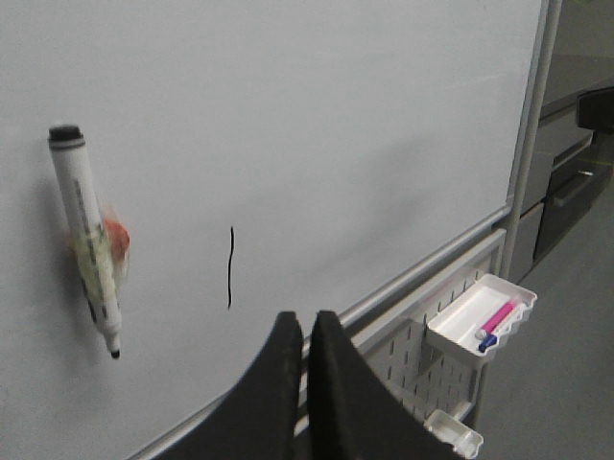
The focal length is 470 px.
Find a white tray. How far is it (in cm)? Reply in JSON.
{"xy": [451, 333], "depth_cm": 65.1}
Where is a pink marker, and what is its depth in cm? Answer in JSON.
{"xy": [508, 307], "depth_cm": 70.7}
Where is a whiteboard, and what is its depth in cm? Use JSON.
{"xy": [340, 131], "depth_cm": 38.1}
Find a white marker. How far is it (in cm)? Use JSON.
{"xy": [67, 143], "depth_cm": 21.5}
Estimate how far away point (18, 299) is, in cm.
23.7
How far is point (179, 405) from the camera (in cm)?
32.5
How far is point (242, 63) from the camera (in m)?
0.29
